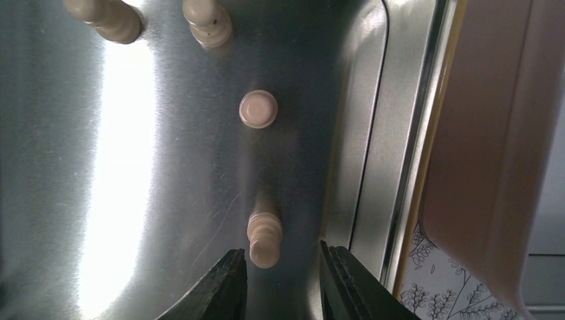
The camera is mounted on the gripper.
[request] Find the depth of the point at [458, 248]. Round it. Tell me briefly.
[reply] 12cm from the camera.
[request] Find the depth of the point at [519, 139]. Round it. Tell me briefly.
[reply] 9cm from the camera.
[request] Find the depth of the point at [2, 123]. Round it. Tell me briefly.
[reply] 12cm from the camera.
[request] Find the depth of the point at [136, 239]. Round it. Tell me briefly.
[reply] 13cm from the camera.
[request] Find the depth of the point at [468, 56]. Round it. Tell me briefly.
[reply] 11cm from the camera.
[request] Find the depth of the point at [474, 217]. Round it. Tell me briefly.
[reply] 11cm from the camera.
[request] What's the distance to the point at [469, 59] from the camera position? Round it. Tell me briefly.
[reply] Somewhere near 11cm.
